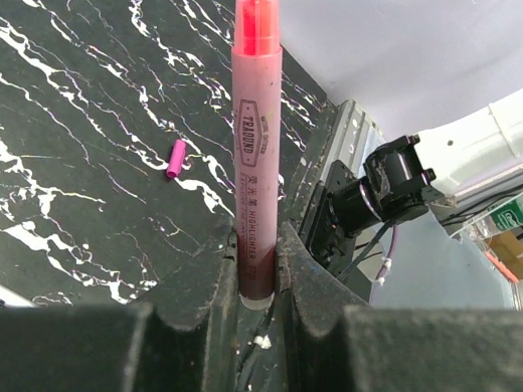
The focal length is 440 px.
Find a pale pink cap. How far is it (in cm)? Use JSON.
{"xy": [178, 154], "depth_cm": 43.5}
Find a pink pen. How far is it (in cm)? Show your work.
Pixel: (257, 53)
Edge pixels: (234, 118), (280, 118)
Apparent span = 280 - 234 = 46 px
True span ≈ 1.0 cm
Depth = focal length · true span / apparent span = 440 · 1.0 / 46 = 9.6 cm
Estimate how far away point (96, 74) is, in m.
0.421
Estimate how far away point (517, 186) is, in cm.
77.0
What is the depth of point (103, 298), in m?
0.324
